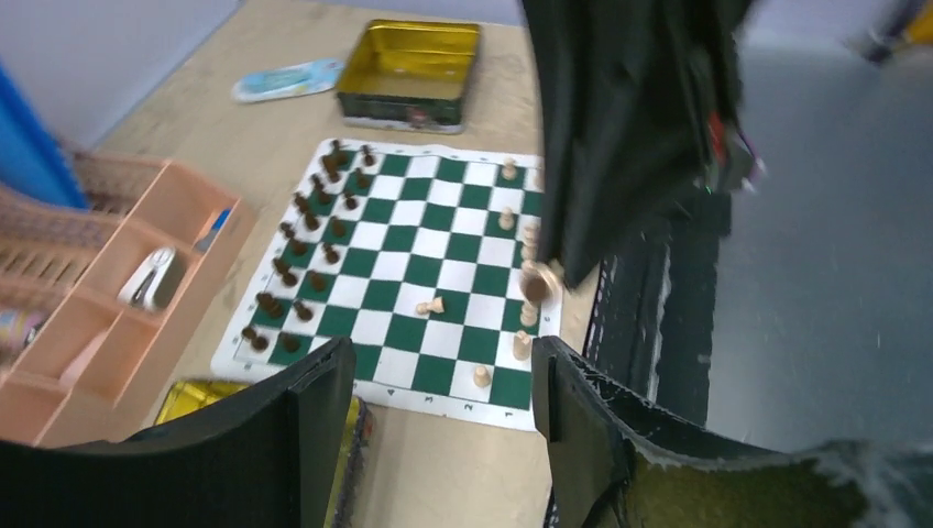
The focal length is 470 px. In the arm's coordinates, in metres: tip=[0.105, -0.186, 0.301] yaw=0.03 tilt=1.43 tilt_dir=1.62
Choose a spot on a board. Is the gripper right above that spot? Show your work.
Board: at (426, 248)
Spot straight below the gripper: (497, 496)
Error right in the image ≈ -0.073 m
Error up in the image ≈ 0.250 m
Image right, in the arm's axes = (cos(yaw), sin(yaw)) = (cos(0.03), sin(0.03)) = (1.000, 0.030)
Image up, in the arm's axes = (-sin(yaw), cos(yaw)) = (-0.030, 1.000)
Move = error right · image right + error up · image up = -0.073 · (1.000, 0.030) + 0.250 · (-0.030, 1.000) = (-0.080, 0.248) m
New position = tip + move = (0.105, -0.186) + (-0.080, 0.248) = (0.025, 0.062) m
Length of the move = √((-0.080)² + 0.248²) = 0.261 m
Lined up (within 0.02 m)? 0.261 ≥ 0.02, so no
